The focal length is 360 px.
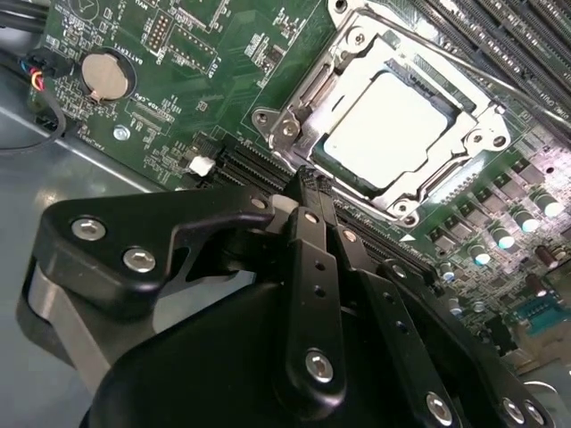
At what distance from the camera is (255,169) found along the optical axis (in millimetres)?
175

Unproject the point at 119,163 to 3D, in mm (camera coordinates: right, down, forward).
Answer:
(-85, -25, 182)

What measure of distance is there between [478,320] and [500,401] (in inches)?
6.81

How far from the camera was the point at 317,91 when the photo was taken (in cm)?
14.9

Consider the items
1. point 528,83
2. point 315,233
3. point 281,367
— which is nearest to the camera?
point 281,367

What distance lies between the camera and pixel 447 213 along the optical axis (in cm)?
18.4

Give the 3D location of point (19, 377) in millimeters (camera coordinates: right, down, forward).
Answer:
(-191, 119, 252)

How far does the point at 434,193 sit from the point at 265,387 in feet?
0.480

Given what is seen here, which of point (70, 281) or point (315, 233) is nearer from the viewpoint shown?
point (70, 281)

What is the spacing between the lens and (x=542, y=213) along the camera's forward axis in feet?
0.587

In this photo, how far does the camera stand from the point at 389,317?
3.32 inches

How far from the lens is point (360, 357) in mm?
78

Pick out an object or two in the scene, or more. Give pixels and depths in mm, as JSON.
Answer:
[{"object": "green motherboard", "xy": [206, 53], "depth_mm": 149}, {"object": "cpu cover", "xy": [424, 183], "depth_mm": 171}, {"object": "round coin battery", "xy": [105, 73], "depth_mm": 150}]

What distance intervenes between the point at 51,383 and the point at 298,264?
0.837ft

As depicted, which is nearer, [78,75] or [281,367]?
[281,367]

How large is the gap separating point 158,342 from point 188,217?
3.5 centimetres

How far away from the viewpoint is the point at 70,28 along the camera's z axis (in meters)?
0.147

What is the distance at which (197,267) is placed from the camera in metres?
0.103
